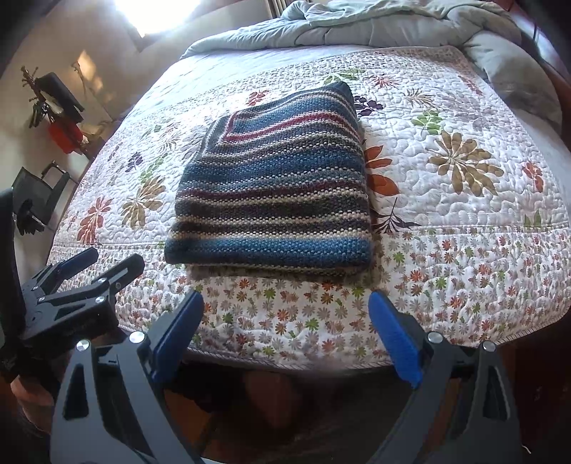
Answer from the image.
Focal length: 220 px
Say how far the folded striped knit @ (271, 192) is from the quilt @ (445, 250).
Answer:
Approximately 218 mm
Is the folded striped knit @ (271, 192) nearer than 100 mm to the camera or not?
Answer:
No
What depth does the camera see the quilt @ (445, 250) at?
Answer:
Approximately 212 mm
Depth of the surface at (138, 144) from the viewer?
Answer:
Approximately 564 mm
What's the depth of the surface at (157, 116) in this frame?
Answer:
Approximately 669 mm
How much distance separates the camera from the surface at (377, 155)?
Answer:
Approximately 288 mm
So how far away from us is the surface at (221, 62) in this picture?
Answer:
Approximately 839 mm
